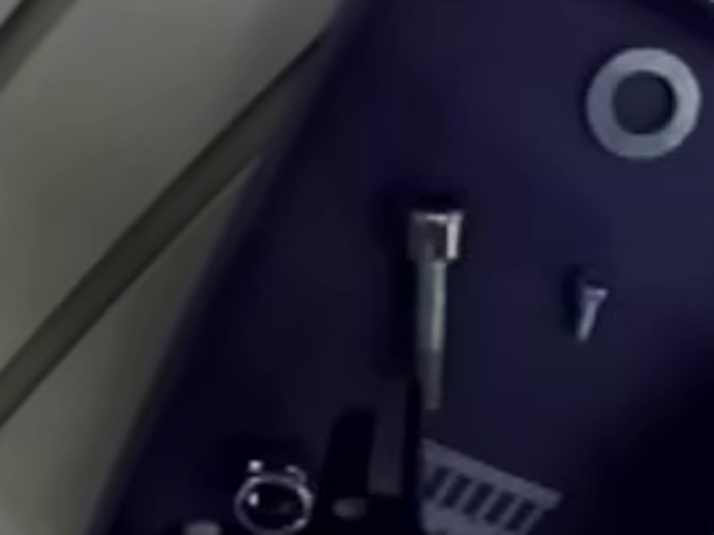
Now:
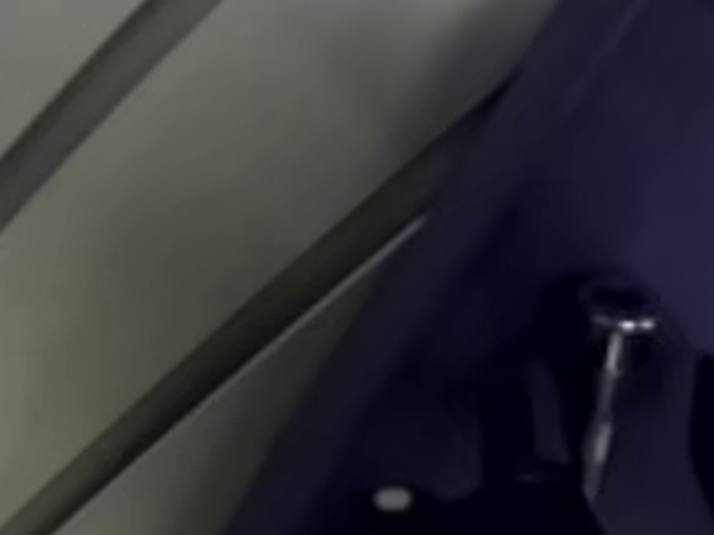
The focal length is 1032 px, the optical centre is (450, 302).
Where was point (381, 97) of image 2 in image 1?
[228, 44]
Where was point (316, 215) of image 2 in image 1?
[184, 146]
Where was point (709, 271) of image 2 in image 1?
[521, 180]
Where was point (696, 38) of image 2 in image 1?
out of view
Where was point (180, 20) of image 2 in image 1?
out of view
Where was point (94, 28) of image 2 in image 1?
[1, 1]
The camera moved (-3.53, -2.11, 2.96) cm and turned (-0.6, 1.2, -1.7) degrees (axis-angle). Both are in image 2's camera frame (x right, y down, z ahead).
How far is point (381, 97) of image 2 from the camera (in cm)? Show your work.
Match in image 1: (228, 44)
Lens distortion: too large to triangulate
Estimated depth ~ 16.4 cm
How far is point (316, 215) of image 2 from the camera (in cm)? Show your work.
Match in image 1: (184, 146)
Lens distortion: too large to triangulate
Estimated depth ~ 17.4 cm
